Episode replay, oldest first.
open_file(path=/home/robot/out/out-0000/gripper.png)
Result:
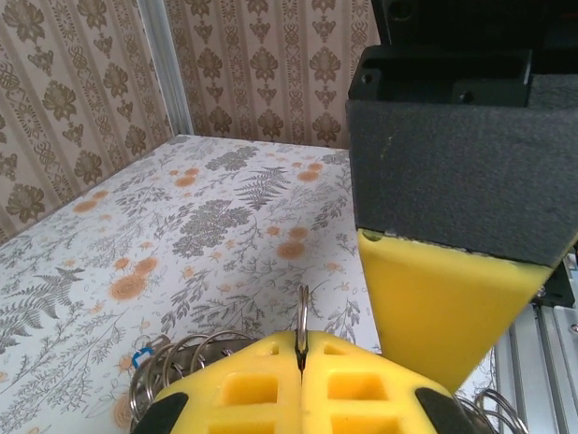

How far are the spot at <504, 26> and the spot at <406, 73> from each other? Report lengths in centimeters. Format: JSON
{"value_cm": 2.3}
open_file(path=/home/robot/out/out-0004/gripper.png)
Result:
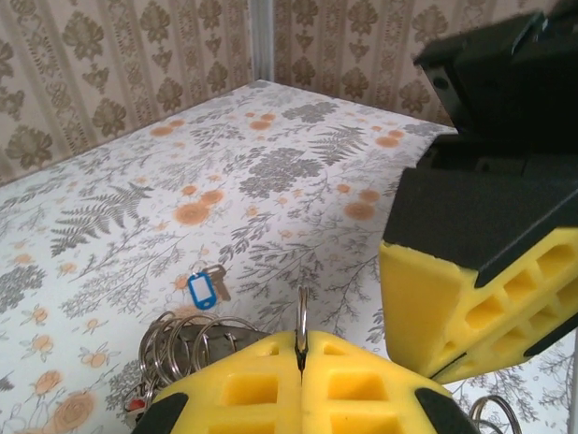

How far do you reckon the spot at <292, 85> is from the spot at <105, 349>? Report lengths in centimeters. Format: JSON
{"value_cm": 78.3}
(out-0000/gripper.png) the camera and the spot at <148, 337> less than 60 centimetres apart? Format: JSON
{"value": true}
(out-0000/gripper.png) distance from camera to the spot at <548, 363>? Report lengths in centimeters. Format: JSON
{"value_cm": 34.3}
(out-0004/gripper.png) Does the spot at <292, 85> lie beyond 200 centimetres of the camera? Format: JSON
{"value": false}
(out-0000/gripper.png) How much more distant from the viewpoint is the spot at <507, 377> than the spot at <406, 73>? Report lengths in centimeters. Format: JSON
{"value_cm": 24.0}
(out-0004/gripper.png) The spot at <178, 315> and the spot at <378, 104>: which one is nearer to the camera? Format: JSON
{"value": "spot at <178, 315>"}
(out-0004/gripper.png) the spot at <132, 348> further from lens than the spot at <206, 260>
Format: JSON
{"value": false}
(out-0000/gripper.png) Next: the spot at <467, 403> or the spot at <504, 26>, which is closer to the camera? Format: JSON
{"value": "spot at <504, 26>"}
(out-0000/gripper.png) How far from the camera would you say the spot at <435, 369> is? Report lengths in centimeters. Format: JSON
{"value_cm": 8.5}
